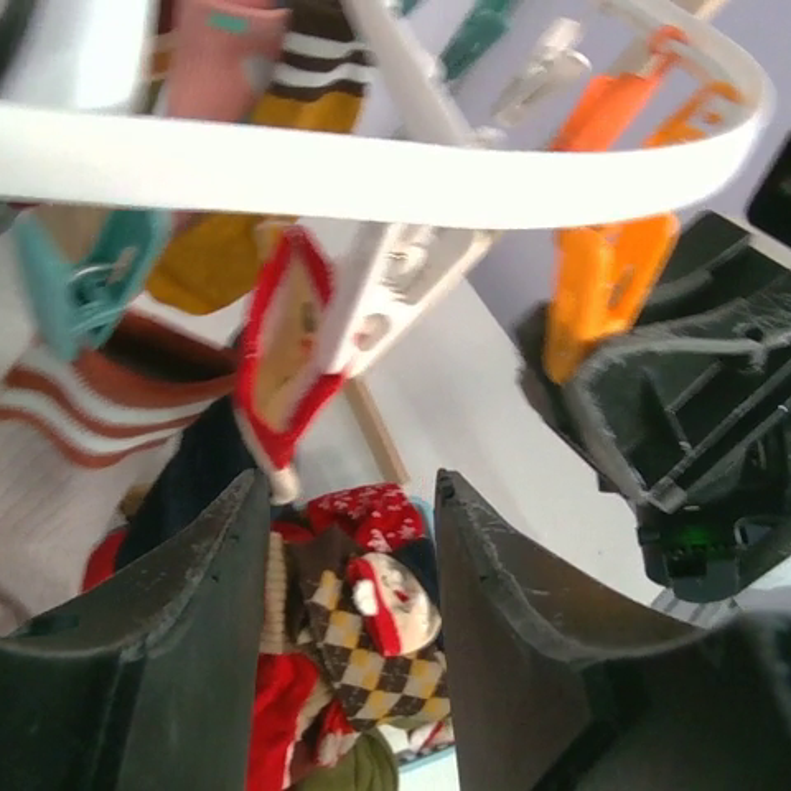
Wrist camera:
(1) Point to a white clip.
Solution: (399, 289)
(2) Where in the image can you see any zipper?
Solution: The camera can't see the zipper from here.
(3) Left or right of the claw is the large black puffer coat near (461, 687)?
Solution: I can't find the large black puffer coat in this picture.
